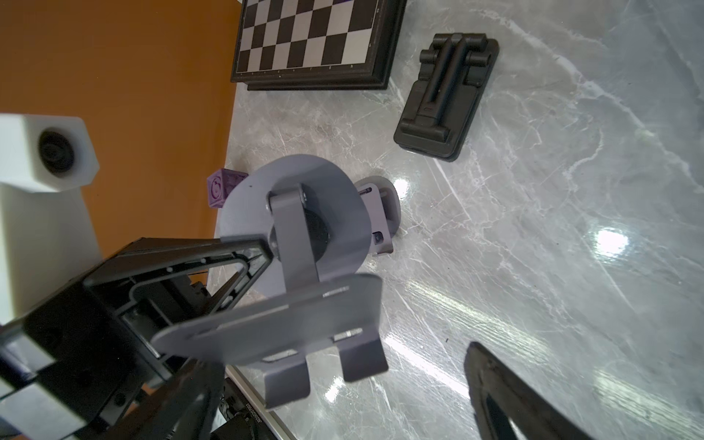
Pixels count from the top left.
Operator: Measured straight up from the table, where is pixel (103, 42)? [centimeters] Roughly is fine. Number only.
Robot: 19
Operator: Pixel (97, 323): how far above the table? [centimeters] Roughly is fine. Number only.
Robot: 26
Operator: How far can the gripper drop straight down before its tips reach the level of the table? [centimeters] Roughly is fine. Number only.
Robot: 21
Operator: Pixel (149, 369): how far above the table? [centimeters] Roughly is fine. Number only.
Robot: 24
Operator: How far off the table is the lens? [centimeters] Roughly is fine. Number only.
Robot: 29
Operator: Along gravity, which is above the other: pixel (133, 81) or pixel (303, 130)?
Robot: pixel (133, 81)
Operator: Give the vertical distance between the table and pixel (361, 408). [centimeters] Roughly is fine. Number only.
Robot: 0
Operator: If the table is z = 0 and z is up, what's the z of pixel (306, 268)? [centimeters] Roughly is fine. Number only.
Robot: 20
